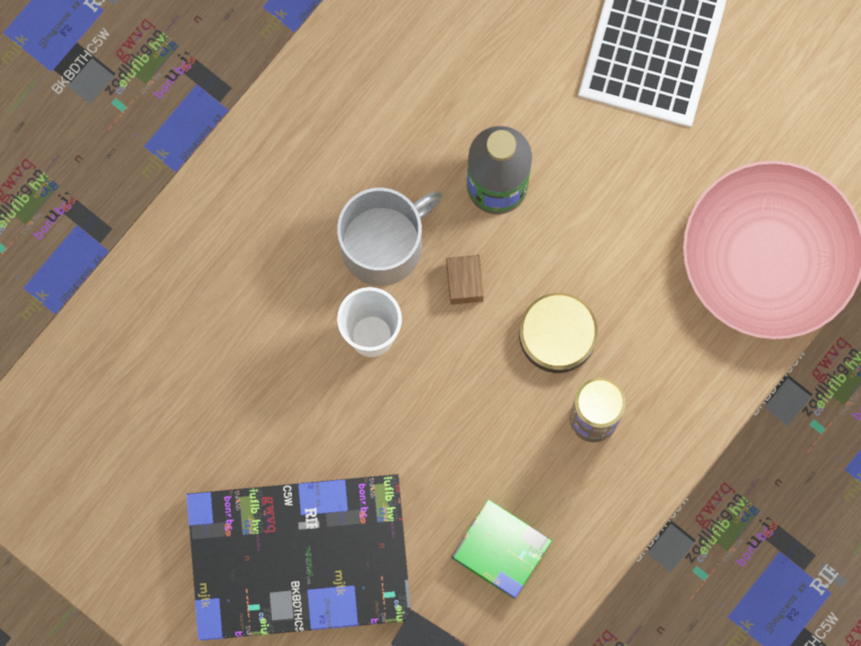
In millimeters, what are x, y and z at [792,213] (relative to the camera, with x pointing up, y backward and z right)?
(120, -3096, 399)

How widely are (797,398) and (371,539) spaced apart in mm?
1012

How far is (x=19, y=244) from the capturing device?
3884mm

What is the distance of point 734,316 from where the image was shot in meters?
3.06

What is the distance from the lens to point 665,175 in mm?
3112

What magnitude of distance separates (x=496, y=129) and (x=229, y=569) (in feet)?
1.80

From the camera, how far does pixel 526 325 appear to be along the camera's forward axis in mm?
3049

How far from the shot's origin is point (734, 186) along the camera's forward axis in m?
3.07

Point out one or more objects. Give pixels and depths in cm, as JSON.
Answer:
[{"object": "book", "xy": [299, 557], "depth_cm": 301.4}, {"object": "bowl", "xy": [773, 249], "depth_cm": 309.4}]

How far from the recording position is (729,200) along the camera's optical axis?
3.08 meters

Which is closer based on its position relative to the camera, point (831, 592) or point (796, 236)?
point (796, 236)

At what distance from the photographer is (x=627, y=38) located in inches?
122.84

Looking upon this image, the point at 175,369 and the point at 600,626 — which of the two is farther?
the point at 600,626

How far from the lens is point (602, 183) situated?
311.0 cm

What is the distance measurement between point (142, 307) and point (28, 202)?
2.800 feet

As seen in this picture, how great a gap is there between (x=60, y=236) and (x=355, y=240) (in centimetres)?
89.9

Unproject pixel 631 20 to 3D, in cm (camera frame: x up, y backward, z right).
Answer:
(33.7, -312.3, 22.4)
